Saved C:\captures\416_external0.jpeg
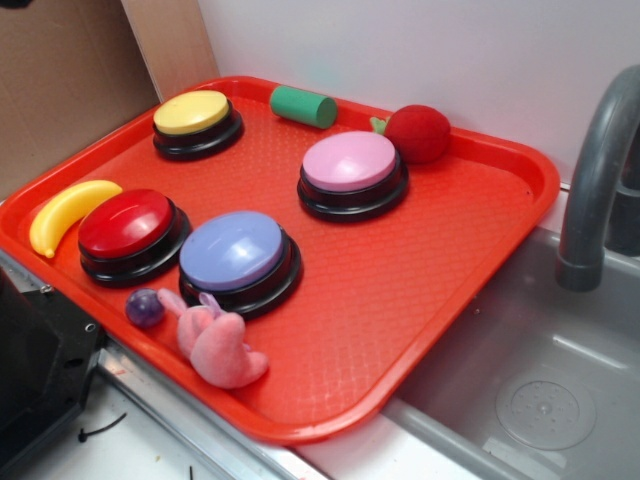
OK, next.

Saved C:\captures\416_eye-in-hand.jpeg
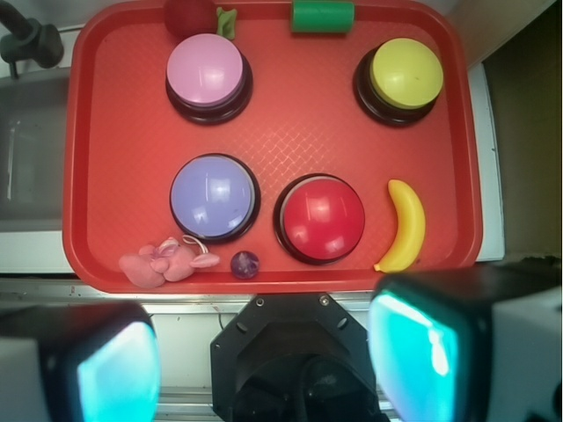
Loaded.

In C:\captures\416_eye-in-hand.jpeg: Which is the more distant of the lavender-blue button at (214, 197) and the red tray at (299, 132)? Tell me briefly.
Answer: The red tray is more distant.
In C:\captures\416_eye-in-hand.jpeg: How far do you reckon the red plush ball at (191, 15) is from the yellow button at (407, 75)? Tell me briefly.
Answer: Looks like 21.1 cm.
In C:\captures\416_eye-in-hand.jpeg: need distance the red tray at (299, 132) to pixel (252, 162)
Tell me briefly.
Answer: About 5.6 cm.
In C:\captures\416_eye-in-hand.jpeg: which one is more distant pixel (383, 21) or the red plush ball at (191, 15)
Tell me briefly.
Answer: Pixel (383, 21) is further away.
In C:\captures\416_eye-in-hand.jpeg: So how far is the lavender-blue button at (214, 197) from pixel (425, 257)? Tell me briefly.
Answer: ~21.7 cm
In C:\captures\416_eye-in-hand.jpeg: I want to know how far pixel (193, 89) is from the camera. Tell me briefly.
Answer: Estimated at 26.0 cm.
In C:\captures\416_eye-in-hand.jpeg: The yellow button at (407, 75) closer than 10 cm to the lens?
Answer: No
